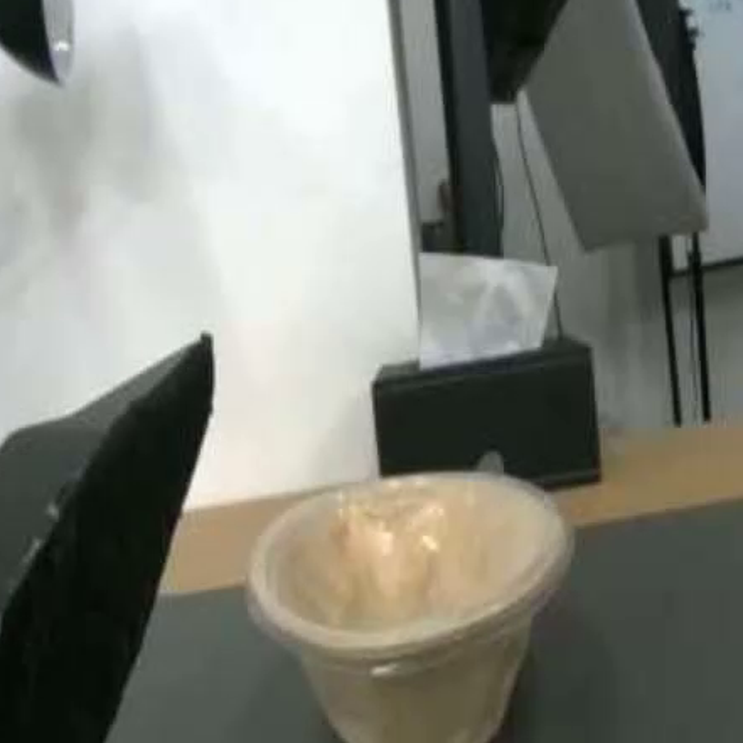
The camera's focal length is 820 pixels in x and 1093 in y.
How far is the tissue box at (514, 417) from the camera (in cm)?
73.4
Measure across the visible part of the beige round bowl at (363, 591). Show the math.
Real size: about 14.2 cm
Edge pixels: (256, 546), (523, 659)
Size in pixels = sqrt((523 - 256)^2 + (659 - 546)^2) = 290 px
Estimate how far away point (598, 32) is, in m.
1.922
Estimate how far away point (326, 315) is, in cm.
89.5
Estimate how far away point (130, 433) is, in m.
0.103
